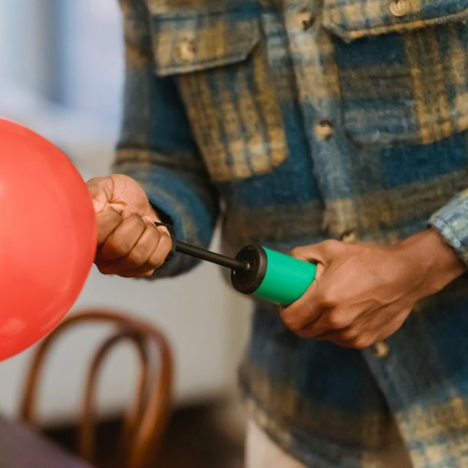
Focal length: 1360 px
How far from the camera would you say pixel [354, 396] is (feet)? Around 6.2 feet.
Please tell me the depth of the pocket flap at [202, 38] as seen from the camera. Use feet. About 6.1 feet.
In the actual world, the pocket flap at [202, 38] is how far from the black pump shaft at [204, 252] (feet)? The distance is about 1.4 feet.
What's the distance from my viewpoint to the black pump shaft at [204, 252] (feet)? 5.1 feet.
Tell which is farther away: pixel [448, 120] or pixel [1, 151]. Pixel [448, 120] is further.
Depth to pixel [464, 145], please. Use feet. 5.8 feet.
